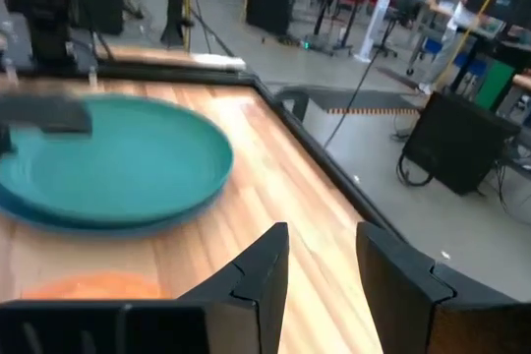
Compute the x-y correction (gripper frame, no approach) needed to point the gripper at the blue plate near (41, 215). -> left: 24.6 centimetres, down: 7.9 centimetres
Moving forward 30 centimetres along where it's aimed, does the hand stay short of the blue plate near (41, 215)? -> no
